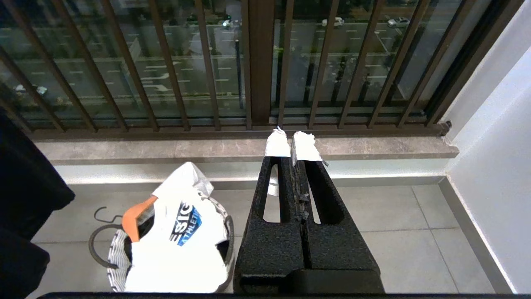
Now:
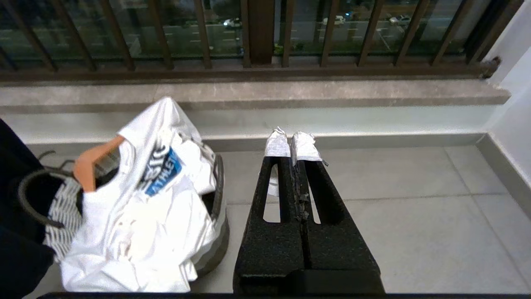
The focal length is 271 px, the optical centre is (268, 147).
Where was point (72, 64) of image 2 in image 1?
[108, 125]
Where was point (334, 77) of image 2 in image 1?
[319, 135]
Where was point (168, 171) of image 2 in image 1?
[192, 226]
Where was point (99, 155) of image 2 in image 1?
[140, 212]
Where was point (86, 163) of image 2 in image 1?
[131, 218]
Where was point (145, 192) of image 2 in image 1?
[177, 243]
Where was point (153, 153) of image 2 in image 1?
[180, 211]
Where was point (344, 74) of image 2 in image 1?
[327, 133]
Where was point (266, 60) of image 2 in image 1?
[265, 121]
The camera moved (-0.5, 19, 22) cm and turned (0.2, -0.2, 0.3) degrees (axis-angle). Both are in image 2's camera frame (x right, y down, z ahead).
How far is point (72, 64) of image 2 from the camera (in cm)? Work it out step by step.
Same point in image 1: (108, 125)
Lens distortion: small
Corrected for the turn = (108, 125) rotated by (-0.2, 0.2, -0.3) degrees = (109, 127)
Disparity in y = 127 - 64 = 63 px
Pixels from centre = 127 - 147 = -20 px
Depth = (focal length · move down - pixels from centre · move ahead) / disparity = (271 · 19 - (-20) · 22) / 63 = (5149 - (-440)) / 63 = 5589 / 63 = 88.7 cm
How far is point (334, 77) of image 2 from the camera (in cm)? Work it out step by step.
Same point in image 1: (319, 135)
Lens distortion: small
Corrected for the turn = (319, 135) rotated by (-0.2, 0.2, -0.3) degrees = (320, 136)
Disparity in y = 136 - 77 = 59 px
Pixels from centre = 136 - 147 = -11 px
Depth = (focal length · move down - pixels from centre · move ahead) / disparity = (271 · 19 - (-11) · 22) / 59 = (5149 - (-242)) / 59 = 5391 / 59 = 91.4 cm
